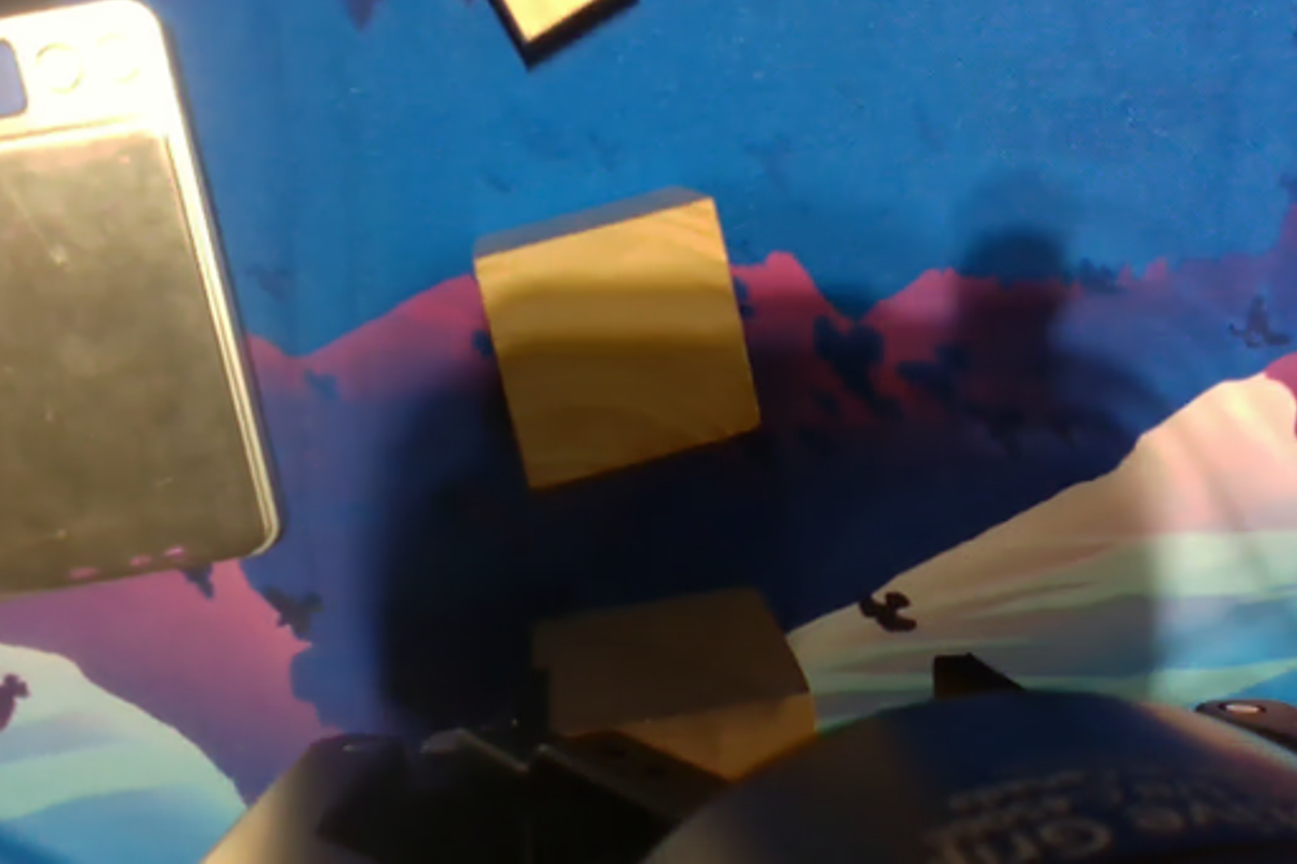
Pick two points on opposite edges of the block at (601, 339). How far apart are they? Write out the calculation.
Physical span ~ 4.7 cm
Endpoints: (501, 365), (735, 306)
Span in the image = sqrt((735 - 501)**2 + (365 - 306)**2) = 241 px
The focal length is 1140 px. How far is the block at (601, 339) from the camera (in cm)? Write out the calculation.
Depth = focal length * physical span / span in the image = 1140 * 4.7 / 241 = 22.2 cm
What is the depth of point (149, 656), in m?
0.288
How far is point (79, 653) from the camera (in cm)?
28.7
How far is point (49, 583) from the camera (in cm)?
26.8
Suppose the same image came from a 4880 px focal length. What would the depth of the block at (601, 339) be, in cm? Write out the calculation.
Depth = focal length * physical span / span in the image = 4880 * 4.7 / 241 = 95.2 cm
